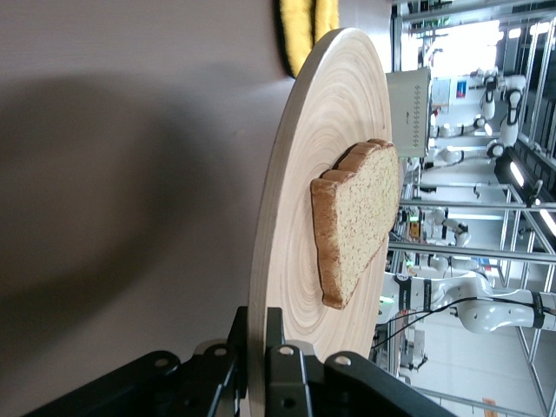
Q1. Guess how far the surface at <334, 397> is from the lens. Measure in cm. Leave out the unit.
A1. 10.7

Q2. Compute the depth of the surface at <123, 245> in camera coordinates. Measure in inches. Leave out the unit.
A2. 8.6

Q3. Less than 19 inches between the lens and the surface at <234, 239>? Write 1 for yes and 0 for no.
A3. 1

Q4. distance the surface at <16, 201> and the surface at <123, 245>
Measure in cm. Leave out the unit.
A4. 6.9

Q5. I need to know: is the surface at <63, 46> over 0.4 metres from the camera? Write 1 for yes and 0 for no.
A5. 0

